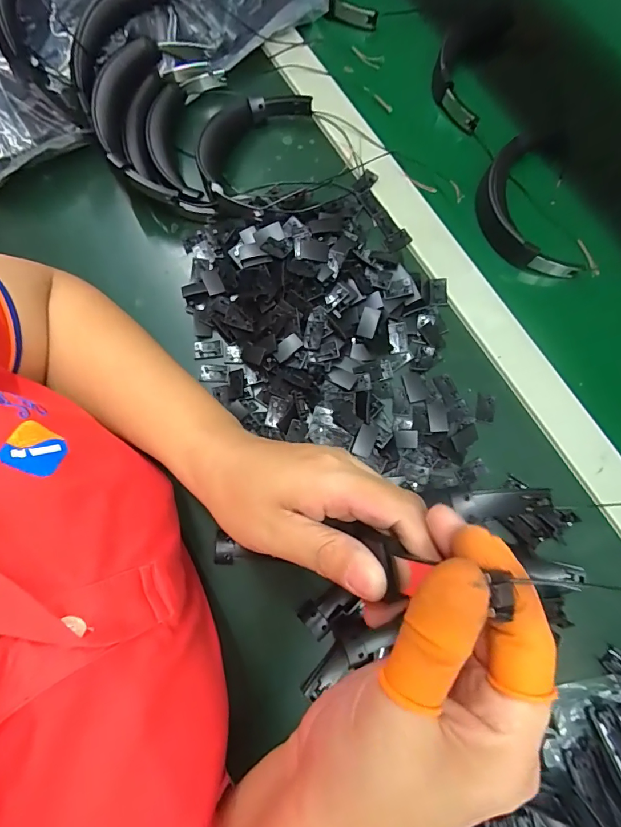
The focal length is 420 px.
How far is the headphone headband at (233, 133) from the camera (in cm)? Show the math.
Edge pixels: (286, 95), (228, 215)
Physical span ≈ 12.5 cm
Apparent span = √((286 − 228)² + (215 − 95)²) = 133 px
Depth = focal length × physical span ÷ apparent span = 420 × 12.5 ÷ 133 = 39.5 cm
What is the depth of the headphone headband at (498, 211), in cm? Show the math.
Edge pixels: (519, 135), (560, 279)
Physical span ≈ 14.2 cm
Apparent span = √((560 − 519)² + (279 − 135)²) = 150 px
Depth = focal length × physical span ÷ apparent span = 420 × 14.2 ÷ 150 = 39.8 cm
